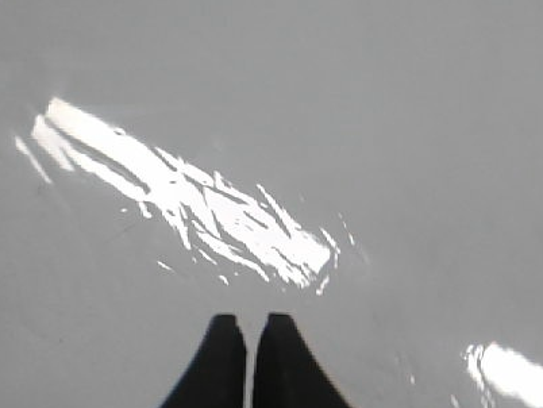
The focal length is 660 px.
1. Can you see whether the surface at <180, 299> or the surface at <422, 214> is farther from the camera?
The surface at <422, 214>.
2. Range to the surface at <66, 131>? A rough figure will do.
253 mm.
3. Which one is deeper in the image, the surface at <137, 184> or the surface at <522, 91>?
The surface at <522, 91>.
